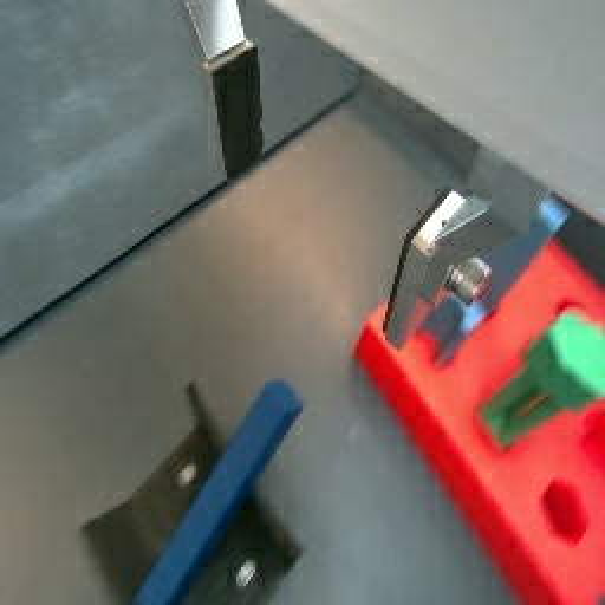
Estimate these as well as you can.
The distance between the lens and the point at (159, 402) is 13.4 inches.
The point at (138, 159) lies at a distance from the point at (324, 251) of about 8.6 inches.
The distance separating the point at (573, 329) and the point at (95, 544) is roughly 13.5 inches.
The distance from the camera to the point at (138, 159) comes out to 15.5 inches.
